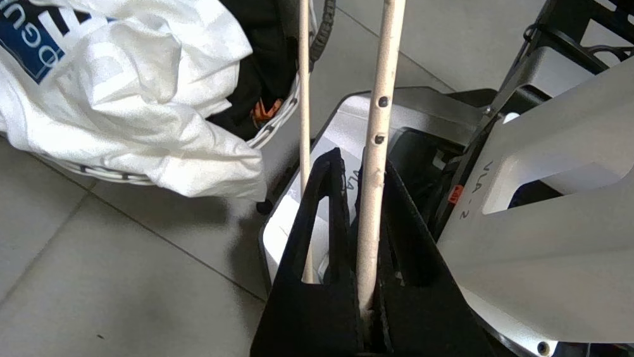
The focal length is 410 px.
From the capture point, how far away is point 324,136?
0.600 metres

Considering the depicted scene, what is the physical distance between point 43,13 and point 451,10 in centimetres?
93.4

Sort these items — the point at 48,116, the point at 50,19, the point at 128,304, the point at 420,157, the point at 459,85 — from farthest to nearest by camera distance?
the point at 459,85, the point at 128,304, the point at 420,157, the point at 48,116, the point at 50,19

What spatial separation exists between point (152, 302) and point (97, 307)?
3.62 inches

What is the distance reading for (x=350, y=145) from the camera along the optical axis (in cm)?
60.8

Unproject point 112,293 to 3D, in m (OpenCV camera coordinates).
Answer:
(-0.369, 0.207, 0.731)

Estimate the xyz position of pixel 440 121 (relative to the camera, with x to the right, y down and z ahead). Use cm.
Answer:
(19.3, -9.1, 65.2)

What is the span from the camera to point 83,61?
12.88 inches

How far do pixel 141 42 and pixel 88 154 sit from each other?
0.136 meters

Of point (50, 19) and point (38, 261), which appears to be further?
point (38, 261)

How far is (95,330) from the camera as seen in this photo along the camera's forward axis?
2.346ft

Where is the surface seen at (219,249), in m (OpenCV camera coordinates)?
(-0.189, 0.136, 0.791)

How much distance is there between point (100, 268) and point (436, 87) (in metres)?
0.807

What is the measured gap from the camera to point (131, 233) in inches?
29.71

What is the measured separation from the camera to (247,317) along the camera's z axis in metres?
0.788

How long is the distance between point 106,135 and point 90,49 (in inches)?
3.91

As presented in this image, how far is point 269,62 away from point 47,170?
19.58 inches

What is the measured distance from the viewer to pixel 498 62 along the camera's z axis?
3.402ft

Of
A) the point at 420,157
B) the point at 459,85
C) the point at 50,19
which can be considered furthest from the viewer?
the point at 459,85

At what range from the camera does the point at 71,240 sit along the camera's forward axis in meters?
0.726

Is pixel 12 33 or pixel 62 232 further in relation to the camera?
pixel 62 232

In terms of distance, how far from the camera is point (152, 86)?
369 mm

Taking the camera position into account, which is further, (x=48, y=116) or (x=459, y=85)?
(x=459, y=85)
